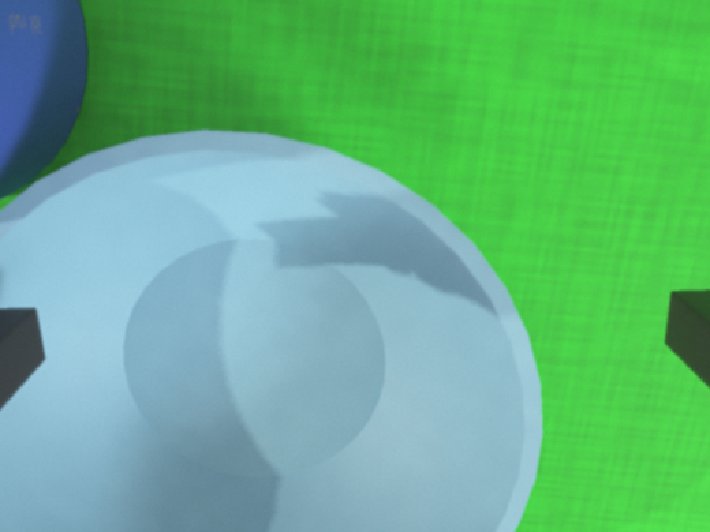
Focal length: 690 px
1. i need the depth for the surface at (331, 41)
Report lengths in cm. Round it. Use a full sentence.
The distance between the lens and the surface at (331, 41) is 13 cm.
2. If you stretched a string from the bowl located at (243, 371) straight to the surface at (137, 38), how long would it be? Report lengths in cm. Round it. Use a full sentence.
The 3D distance between the bowl located at (243, 371) and the surface at (137, 38) comes to 7 cm.
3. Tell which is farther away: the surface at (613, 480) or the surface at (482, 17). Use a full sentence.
Measured from the camera, the farther of the surface at (613, 480) and the surface at (482, 17) is the surface at (613, 480).
